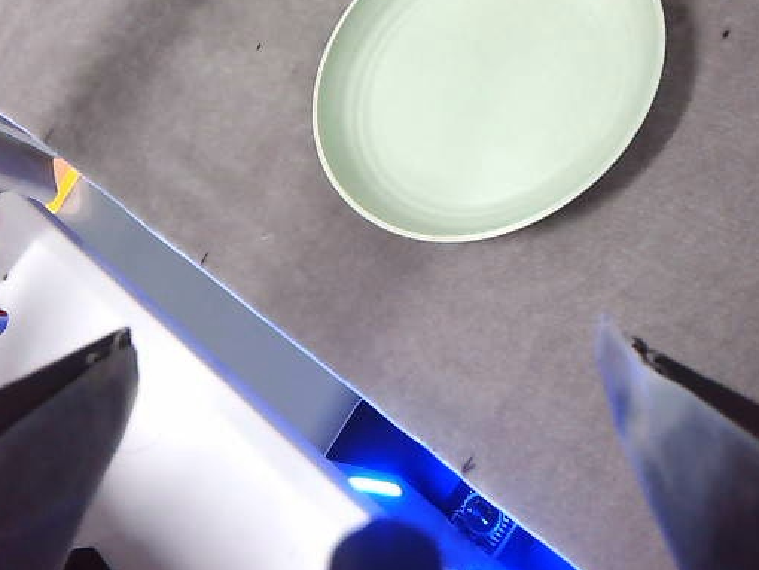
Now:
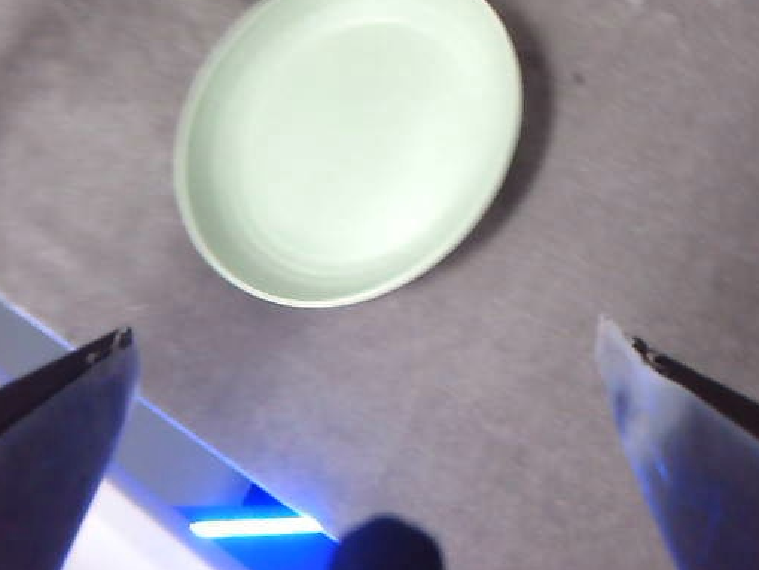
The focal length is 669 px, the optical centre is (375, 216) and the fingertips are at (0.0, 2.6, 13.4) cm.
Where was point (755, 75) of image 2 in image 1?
out of view
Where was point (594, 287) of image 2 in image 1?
[730, 243]
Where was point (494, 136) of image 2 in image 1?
[632, 87]
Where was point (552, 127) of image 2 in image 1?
[695, 80]
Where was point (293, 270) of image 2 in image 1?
[416, 208]
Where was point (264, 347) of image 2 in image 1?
[385, 279]
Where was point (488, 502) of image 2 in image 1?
[606, 442]
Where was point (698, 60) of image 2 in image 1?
out of view
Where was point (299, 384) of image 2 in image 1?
[419, 316]
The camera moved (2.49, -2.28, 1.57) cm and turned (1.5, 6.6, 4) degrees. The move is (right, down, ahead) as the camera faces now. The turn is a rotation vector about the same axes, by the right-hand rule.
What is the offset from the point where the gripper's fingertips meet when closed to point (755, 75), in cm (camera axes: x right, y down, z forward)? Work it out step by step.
Match in image 1: out of view, so can't triangulate
Depth ≈ 30.3 cm
Right of the camera = (x − centre x) × depth ÷ focal length = (755 − 375) × 30.3 ÷ 669 = 17.2 cm
Down from the camera = (y − centre y) × depth ÷ focal length = (75 − 216) × 30.3 ÷ 669 = -6.4 cm
From the fingertips = (right, down, depth) − fingertips = (17.2, -6.4, 30.3) − (0.0, 2.6, 13.4) = (17.2, -9.0, 16.9) cm
Is that point where the fingertips would close? no
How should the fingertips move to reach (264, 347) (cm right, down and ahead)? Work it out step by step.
Match in image 1: (385, 279)
Lens distortion: small
Corrected for the turn = (385, 279) rotated by (-1.5, -6.6, -4) degrees = (313, 299)
Shift in x = 313 − 264 = 49 px
Pixels from centre = 313 − 375 = -62 px
Depth = (focal length × move right − pixels from centre × move ahead) ÷ shift = (669 × 2.49 − (-62) × 1.57) ÷ 49 = (1665.81 − (-97.34)) ÷ 49 = 1763.15 ÷ 49 = 36.0 cm
Right of the camera = (x − centre x) × depth ÷ focal length = (264 − 375) × 36.0 ÷ 669 = -6.0 cm
Down from the camera = (y − centre y) × depth ÷ focal length = (347 − 216) × 36.0 ÷ 669 = 7.0 cm
From the fingertips = (right, down, depth) − fingertips = (-6.0, 7.0, 36.0) − (0.0, 2.6, 13.4) = (-6.0, 4.4, 22.6) cm
Is that point where the fingertips would close? no
